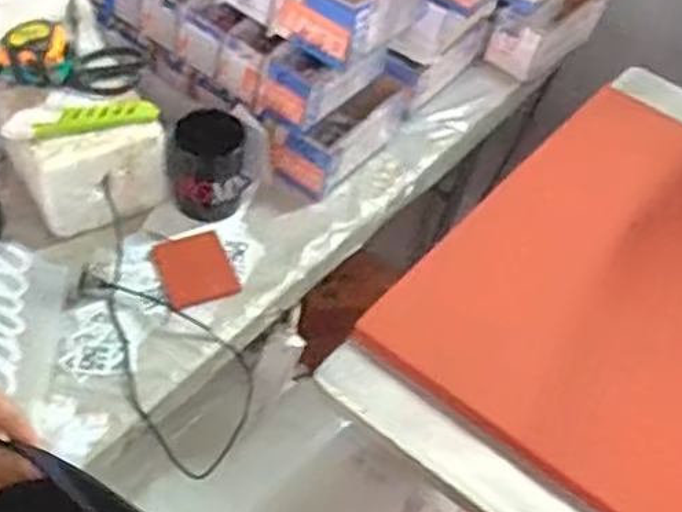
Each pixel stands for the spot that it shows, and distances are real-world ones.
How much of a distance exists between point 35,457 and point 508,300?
502 millimetres

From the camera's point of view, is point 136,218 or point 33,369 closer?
point 33,369

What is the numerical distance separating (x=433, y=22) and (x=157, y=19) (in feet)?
1.064

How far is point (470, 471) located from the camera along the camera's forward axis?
2.207 feet

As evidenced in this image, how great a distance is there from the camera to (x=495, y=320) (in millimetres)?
751

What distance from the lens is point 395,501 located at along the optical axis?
107.6 centimetres

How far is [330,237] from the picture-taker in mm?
973

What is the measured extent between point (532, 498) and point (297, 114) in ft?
1.575

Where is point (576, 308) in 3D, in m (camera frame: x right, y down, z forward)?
(0.208, 0.052, 0.766)

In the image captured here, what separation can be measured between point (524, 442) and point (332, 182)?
0.421 metres

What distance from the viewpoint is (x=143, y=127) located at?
883 mm

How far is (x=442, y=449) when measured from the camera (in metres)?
0.680

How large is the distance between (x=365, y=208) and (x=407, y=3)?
224mm

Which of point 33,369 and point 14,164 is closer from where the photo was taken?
point 33,369

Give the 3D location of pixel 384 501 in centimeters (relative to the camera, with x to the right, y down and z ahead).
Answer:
(5.8, 33.3, 108.4)

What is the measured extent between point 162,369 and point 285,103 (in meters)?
0.323

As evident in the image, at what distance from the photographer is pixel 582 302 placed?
0.772 m

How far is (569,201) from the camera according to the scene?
826mm

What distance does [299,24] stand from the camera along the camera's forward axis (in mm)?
902

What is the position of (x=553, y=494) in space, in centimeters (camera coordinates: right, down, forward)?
(16.9, 19.4, 66.1)
